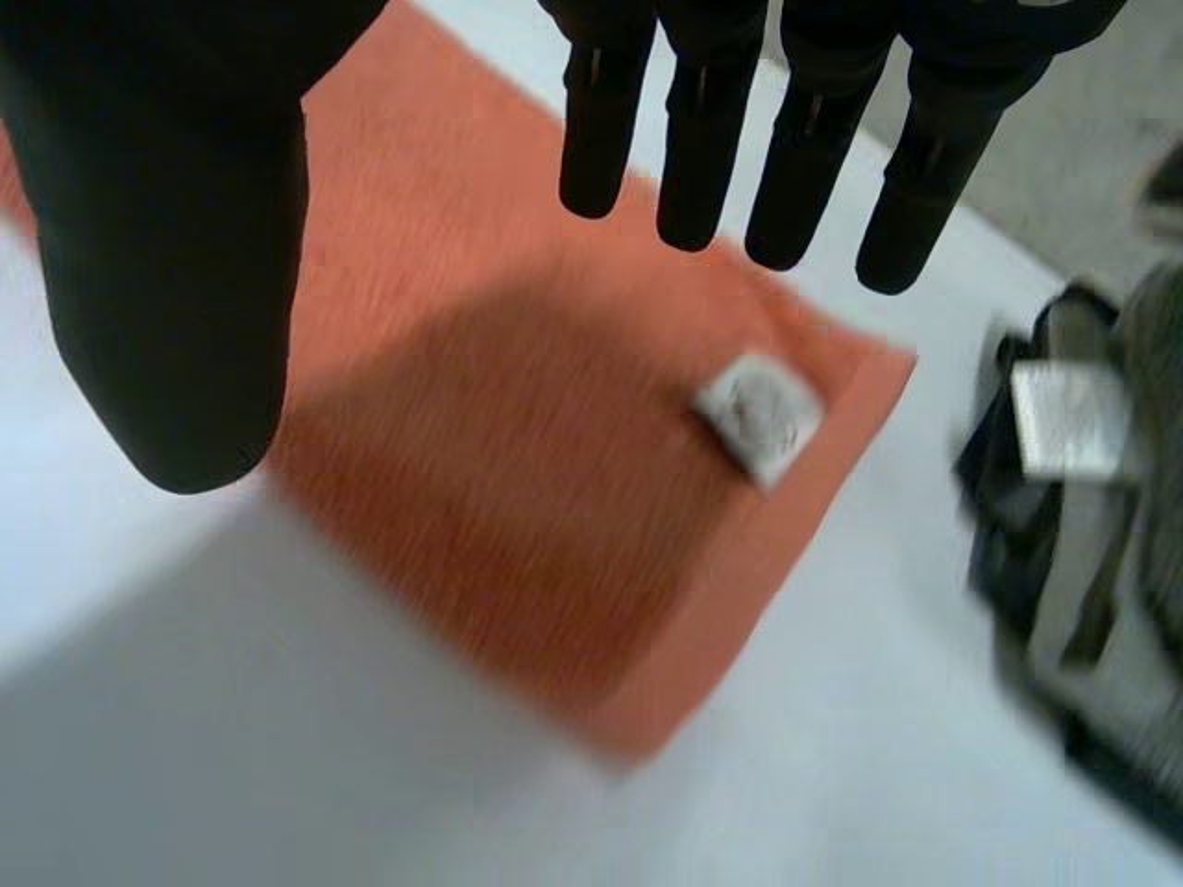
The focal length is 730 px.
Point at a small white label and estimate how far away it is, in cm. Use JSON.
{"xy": [758, 413], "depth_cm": 24.4}
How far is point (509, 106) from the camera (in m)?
0.308
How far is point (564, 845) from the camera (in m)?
0.135
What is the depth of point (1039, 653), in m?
0.200
